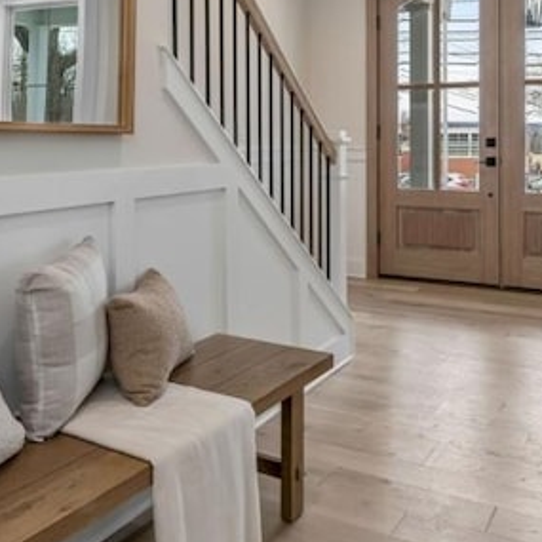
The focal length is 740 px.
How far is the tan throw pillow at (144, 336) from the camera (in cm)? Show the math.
Endpoints: (148, 268), (148, 406)
Actual size: about 35.0 cm
Size in the image = 406 - 268 = 138 px
Depth = focal length * actual size / size in the image = 740 * 35.0 / 138 = 187.7 cm
